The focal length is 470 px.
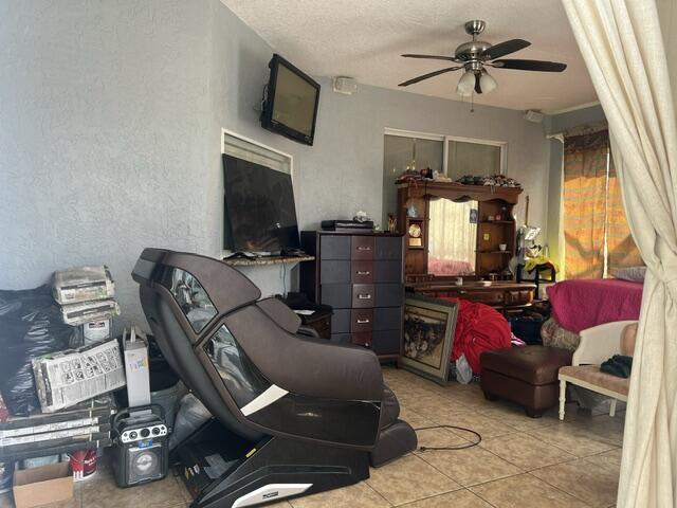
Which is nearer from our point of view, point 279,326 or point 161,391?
point 279,326

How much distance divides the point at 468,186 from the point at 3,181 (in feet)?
14.5

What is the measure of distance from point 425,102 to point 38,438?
4.92m

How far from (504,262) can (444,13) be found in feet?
11.2

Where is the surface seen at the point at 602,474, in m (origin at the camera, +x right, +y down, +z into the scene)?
(1.44, 1.20, 2.59)

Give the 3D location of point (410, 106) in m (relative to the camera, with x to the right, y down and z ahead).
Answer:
(0.84, -1.71, 5.49)

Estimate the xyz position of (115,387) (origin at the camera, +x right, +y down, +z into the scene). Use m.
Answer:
(-1.17, 0.70, 2.50)

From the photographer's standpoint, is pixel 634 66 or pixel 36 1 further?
pixel 36 1

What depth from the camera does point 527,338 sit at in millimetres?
5004

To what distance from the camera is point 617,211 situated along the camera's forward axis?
550 centimetres

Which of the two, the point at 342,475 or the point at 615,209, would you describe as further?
the point at 615,209

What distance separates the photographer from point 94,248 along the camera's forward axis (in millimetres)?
2854

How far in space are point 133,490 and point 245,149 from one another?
2.51 metres

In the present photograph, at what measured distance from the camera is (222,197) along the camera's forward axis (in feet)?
11.2

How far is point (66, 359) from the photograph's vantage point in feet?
7.57

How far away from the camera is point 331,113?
16.5 feet

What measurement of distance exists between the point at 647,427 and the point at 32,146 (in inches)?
122

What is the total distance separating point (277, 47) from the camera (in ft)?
13.7

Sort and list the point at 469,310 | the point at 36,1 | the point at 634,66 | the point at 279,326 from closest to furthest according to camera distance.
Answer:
the point at 634,66 < the point at 279,326 < the point at 36,1 < the point at 469,310

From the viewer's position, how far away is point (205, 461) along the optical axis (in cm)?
232

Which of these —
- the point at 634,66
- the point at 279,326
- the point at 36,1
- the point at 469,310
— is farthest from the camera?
the point at 469,310

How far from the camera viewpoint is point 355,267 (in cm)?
448

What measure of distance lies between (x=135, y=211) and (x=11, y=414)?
1.28m
